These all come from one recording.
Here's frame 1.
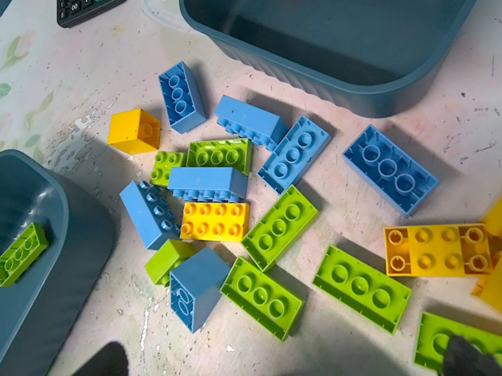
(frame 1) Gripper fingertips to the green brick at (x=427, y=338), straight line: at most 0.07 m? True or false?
false
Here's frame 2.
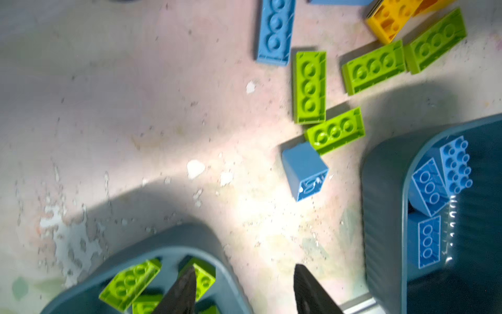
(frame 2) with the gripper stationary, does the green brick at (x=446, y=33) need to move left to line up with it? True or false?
true
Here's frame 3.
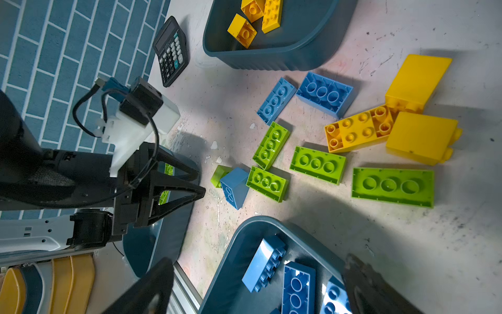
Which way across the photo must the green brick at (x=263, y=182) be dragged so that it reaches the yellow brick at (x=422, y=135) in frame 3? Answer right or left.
right
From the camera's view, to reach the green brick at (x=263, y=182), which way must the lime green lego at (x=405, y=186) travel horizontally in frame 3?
left
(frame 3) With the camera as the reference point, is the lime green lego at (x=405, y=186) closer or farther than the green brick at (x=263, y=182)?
closer
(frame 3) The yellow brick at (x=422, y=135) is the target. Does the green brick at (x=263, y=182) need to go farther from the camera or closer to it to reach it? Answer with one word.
closer
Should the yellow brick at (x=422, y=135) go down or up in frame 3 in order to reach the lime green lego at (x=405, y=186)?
down
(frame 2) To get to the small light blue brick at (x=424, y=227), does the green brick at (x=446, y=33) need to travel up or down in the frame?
down
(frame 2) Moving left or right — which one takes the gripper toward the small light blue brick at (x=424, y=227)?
right
